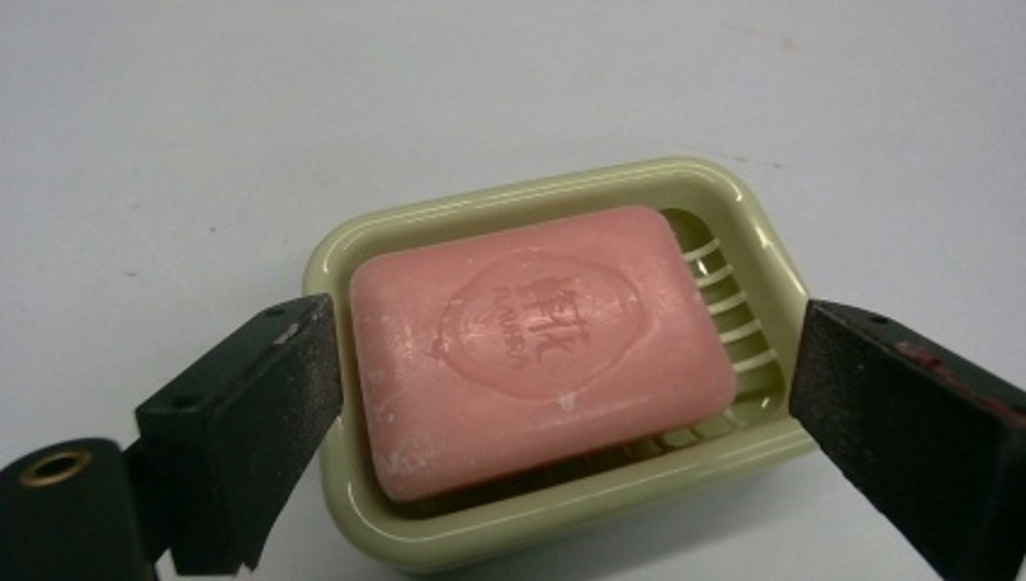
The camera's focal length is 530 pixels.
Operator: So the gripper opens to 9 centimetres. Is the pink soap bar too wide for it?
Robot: nope
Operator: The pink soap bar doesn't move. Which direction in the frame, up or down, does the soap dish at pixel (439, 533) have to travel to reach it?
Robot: up
